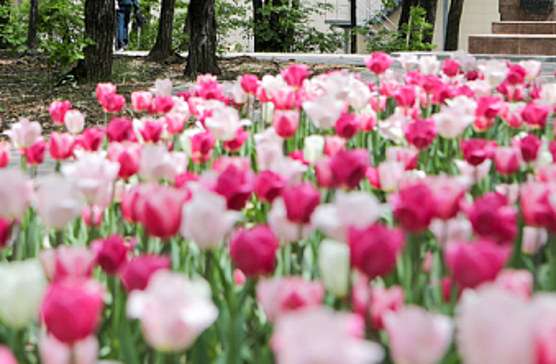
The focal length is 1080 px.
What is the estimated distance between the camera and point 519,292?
183 centimetres

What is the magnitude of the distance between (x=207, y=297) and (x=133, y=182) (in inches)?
58.5

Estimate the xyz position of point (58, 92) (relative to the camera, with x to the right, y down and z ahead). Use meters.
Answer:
(-2.78, -1.13, 13.48)

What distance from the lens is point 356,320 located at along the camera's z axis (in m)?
1.74

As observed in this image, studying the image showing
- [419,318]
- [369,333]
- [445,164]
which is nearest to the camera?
[419,318]

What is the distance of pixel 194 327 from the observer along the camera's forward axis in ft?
5.45

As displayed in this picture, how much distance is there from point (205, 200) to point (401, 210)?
46 centimetres

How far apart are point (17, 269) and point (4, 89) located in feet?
43.5

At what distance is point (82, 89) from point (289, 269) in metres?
11.1

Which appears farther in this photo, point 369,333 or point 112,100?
point 112,100

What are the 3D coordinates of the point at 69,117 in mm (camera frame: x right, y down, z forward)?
(-798, -247, 4089)

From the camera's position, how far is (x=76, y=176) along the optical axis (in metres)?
2.78

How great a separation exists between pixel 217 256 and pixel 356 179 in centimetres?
45

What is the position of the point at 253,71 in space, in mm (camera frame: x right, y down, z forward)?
(-345, -1550, 15030)

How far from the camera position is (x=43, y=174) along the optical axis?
284 inches

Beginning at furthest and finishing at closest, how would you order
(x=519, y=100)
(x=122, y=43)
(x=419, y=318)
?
(x=122, y=43) > (x=519, y=100) > (x=419, y=318)

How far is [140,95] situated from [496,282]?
2.82 m

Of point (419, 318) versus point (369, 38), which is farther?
point (369, 38)

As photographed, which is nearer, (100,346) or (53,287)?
(53,287)

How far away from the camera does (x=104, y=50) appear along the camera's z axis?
13.7m

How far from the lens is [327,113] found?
3.99m

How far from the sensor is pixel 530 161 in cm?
350

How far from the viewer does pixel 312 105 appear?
4.01m
